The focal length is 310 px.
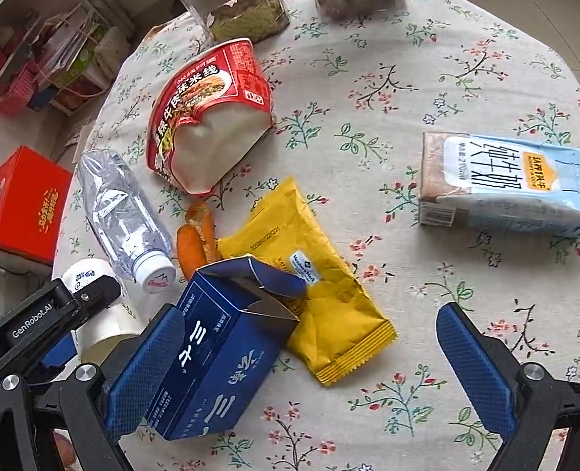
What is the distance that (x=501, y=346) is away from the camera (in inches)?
2.94

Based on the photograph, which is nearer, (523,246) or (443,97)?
(523,246)

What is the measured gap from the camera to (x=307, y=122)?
0.773 feet

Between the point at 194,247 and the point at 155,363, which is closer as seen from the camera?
the point at 155,363

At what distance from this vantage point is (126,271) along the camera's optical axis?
8.48 inches

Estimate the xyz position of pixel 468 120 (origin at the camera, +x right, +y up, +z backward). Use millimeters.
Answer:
(127, 82, -186)

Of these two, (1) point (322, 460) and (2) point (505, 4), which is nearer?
(1) point (322, 460)

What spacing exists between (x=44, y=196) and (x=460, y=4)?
91.6cm

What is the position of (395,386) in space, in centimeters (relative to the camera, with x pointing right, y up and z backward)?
(6.0, -9.0, -16.1)

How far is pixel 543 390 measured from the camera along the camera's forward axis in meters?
0.052

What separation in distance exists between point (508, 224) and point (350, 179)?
4.28 inches

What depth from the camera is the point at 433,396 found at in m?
0.151

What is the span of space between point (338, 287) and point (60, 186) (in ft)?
2.697

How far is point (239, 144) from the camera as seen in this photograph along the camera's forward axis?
22.5 cm

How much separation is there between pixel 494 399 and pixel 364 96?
0.223 metres

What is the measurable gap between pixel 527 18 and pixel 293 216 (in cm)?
77.2

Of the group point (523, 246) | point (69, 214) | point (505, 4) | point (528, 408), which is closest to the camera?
point (528, 408)

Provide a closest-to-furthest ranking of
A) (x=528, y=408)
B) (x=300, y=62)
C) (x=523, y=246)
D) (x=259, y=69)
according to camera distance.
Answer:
1. (x=528, y=408)
2. (x=523, y=246)
3. (x=259, y=69)
4. (x=300, y=62)

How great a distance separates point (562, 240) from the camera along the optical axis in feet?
0.465

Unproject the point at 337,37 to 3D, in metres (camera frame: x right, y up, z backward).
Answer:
(0.042, 0.186, -0.249)

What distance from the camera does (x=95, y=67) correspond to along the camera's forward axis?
88.6 centimetres

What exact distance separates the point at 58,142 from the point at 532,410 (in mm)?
1540

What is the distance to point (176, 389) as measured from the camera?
0.152 metres
